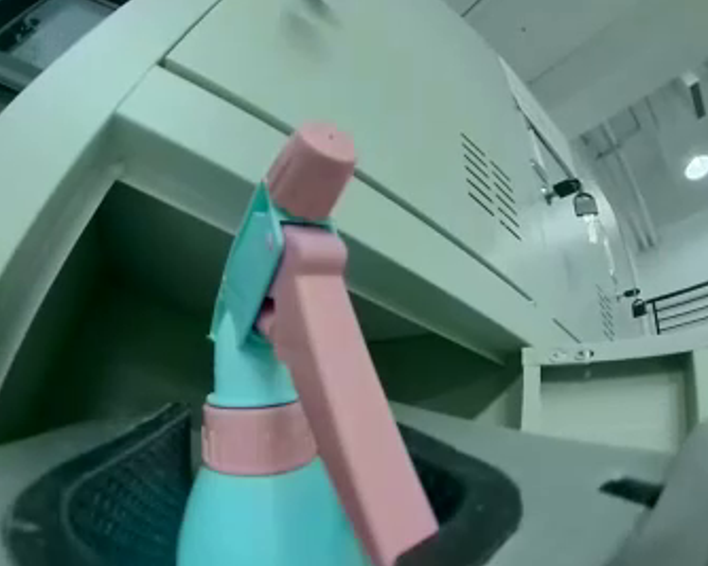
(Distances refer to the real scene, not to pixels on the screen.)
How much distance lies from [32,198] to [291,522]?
0.404ft

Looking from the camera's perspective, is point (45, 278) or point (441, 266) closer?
point (45, 278)

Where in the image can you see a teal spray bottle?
(270, 558)

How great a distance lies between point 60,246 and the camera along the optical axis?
2.84 inches

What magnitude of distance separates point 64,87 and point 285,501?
15.1cm

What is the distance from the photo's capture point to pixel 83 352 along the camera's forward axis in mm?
328

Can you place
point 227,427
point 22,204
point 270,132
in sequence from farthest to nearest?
1. point 270,132
2. point 227,427
3. point 22,204

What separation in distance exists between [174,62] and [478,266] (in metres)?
0.177

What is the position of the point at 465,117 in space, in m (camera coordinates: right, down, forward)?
(0.093, -0.125, 0.239)

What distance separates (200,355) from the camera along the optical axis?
1.434 ft

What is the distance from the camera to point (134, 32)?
0.264 feet

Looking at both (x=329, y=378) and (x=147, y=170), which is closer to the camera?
(x=329, y=378)

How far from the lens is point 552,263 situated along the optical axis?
0.274m

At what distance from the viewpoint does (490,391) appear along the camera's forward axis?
224 millimetres

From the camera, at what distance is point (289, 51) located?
0.131 m

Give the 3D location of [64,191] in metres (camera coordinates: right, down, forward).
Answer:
(-0.082, -0.026, 0.065)

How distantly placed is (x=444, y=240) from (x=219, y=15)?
0.506ft

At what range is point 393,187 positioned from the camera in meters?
0.150
